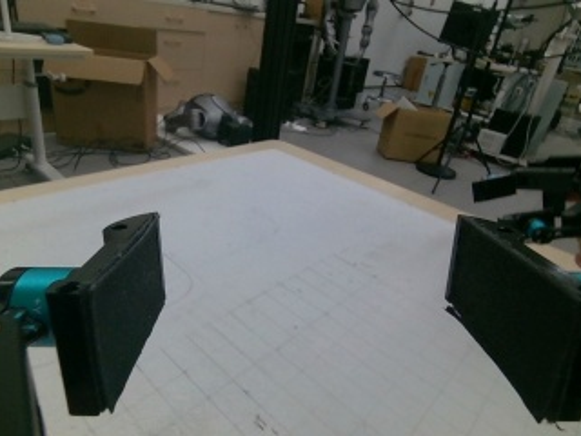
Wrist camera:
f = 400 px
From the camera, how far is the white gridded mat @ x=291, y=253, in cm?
38.6 centimetres

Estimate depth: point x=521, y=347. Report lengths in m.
0.077 metres

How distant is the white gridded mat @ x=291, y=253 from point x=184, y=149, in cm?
212.8 centimetres

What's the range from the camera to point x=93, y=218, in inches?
15.0 inches

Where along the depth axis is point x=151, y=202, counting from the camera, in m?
0.432 metres

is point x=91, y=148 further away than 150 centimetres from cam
yes

